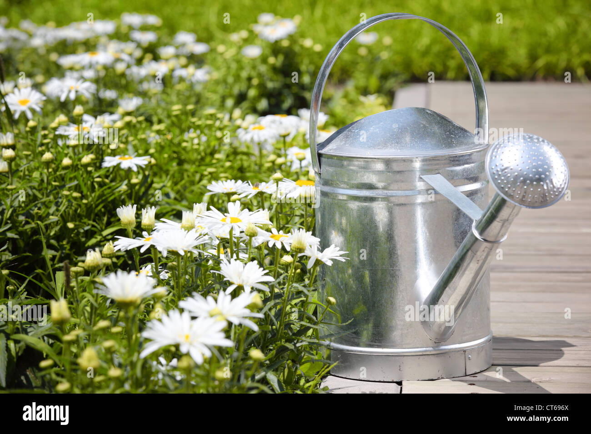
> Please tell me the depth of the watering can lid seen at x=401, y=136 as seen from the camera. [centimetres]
114.2 cm
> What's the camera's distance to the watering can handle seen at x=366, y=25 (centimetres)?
113.6 cm
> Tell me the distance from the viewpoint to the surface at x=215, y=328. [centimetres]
93.3 cm
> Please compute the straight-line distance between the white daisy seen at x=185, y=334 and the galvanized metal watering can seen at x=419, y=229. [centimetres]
32.8 cm
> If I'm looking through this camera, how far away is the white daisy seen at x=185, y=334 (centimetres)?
93.1 cm
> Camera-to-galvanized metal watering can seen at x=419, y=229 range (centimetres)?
113.2 cm
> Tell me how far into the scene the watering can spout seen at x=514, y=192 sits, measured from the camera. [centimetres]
99.5 cm
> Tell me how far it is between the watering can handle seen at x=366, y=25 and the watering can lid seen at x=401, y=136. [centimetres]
13.1 cm
